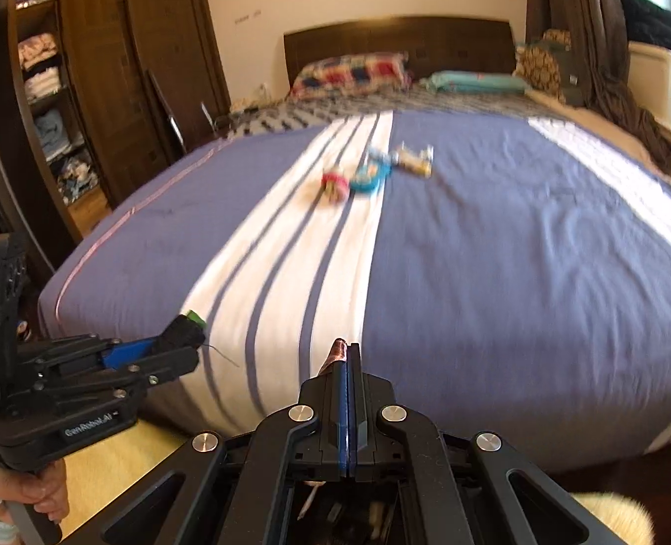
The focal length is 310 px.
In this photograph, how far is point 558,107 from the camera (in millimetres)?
976

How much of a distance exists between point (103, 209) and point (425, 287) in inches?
63.73

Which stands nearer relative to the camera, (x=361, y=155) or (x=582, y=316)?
(x=582, y=316)

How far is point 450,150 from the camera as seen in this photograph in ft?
1.745

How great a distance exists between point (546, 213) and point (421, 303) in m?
0.241

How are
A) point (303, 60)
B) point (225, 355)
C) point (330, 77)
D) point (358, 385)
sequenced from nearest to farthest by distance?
point (358, 385), point (225, 355), point (330, 77), point (303, 60)

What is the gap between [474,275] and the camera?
25.5cm

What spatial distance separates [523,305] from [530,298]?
0.011 meters

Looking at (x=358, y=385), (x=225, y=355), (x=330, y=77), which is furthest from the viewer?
(x=330, y=77)

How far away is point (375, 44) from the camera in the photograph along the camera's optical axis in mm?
1494

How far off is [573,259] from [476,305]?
0.142 m

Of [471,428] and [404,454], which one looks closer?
[404,454]

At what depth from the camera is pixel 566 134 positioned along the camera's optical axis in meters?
0.634

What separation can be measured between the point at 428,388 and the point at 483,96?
4.743 ft

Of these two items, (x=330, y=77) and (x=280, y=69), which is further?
(x=280, y=69)

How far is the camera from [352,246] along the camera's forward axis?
322mm

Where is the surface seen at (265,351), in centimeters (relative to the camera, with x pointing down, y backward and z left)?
(6.8, -25.1, 6.0)

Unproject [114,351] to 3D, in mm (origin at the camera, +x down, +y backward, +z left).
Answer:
(50, -156, 144)

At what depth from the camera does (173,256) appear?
39.9 cm

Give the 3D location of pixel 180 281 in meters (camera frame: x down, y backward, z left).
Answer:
(0.010, -0.345, 0.194)

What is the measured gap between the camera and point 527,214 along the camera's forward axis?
0.320 metres

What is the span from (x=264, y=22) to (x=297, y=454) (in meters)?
2.371

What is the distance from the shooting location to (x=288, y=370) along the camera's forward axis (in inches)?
9.58
